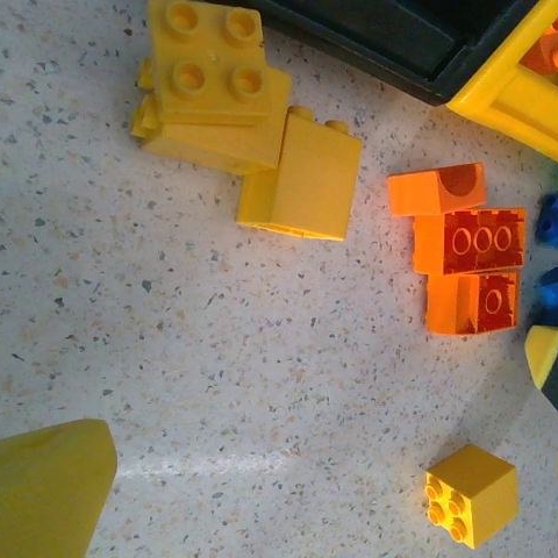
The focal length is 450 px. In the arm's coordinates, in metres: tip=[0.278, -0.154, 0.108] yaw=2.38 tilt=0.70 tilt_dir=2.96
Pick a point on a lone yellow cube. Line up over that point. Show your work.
Lone yellow cube: at (469, 493)
Where the gripper would land: (189, 344)
Gap right in the image: about 0.133 m
Gap up in the image: about -0.093 m
Image right, in the arm's axes = (cos(yaw), sin(yaw)) = (cos(2.38), sin(2.38)) = (-0.724, 0.690)
Image up, in the arm's axes = (-sin(yaw), cos(yaw)) = (-0.690, -0.724)
Move = gap right * image right + gap up * image up = 0.133 * (-0.724, 0.690) + (-0.093) * (-0.690, -0.724) = (-0.032, 0.159) m
Target = tip + move = (0.278, -0.154) + (-0.032, 0.159) = (0.246, 0.005) m
Distance to move = sqrt((-0.032)^2 + 0.159^2) = 0.162 m
Already lined up (within 0.02 m)? 0.162 >= 0.02, so no
